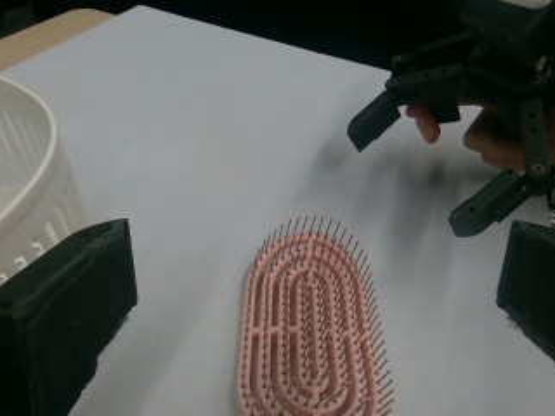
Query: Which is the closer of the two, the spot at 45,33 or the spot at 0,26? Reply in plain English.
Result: Between the spot at 0,26 and the spot at 45,33, the nearer to the camera turns out to be the spot at 45,33.
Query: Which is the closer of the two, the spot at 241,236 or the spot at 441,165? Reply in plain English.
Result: Between the spot at 441,165 and the spot at 241,236, the nearer to the camera turns out to be the spot at 241,236.
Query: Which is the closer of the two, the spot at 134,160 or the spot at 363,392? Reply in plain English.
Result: Between the spot at 363,392 and the spot at 134,160, the nearer to the camera turns out to be the spot at 363,392.
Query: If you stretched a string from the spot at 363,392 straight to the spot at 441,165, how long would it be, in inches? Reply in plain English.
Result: The straight-line distance between the spot at 363,392 and the spot at 441,165 is 8.6 in.
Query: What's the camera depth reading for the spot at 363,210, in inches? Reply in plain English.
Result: The z-distance from the camera to the spot at 363,210 is 11.0 in.
